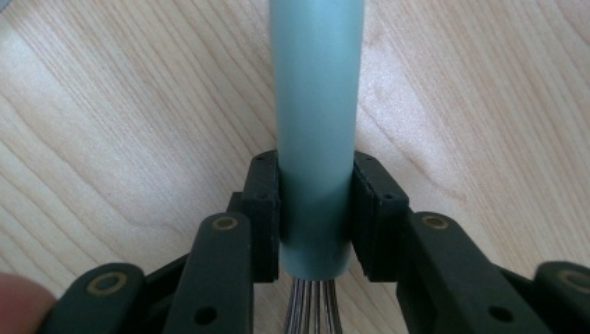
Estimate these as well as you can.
I'd like to know which is nearer the camera: the point at (256, 71) or the point at (50, 263). the point at (256, 71)
From this vantage point, how far off is the point at (372, 35)? 9.5 centimeters
Tell me how far into the scene the point at (221, 199) sits, measured from the camera. 11.1 centimeters
Along the viewing direction, how far away is the point at (365, 309)? 12.4 centimeters
Estimate the distance that separates the point at (553, 213) and the point at (372, 35). 9.5 centimeters
The point at (553, 213) is how far from the camera? 11.2 centimeters
